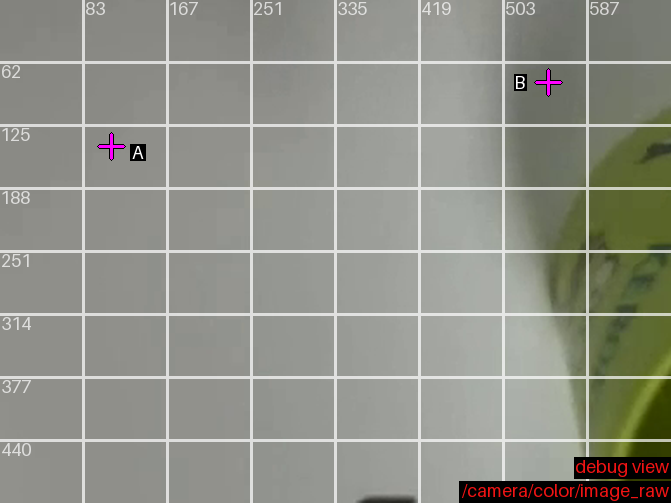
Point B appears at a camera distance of 26.0cm.
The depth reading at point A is 27.2cm.
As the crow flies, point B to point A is 9.0cm.
